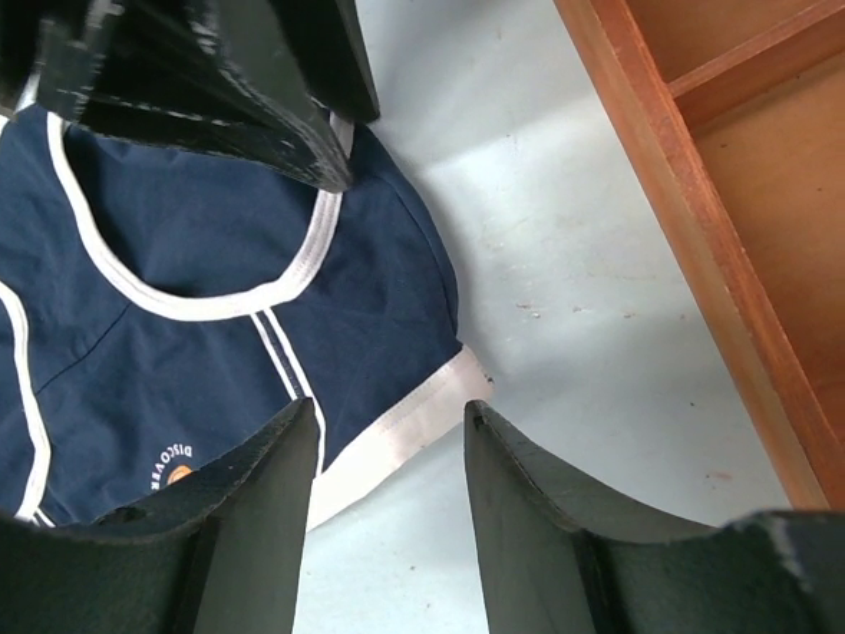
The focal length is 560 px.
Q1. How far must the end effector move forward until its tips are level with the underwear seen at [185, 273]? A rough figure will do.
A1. That'd be 8cm.

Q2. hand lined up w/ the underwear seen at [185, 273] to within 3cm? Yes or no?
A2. No.

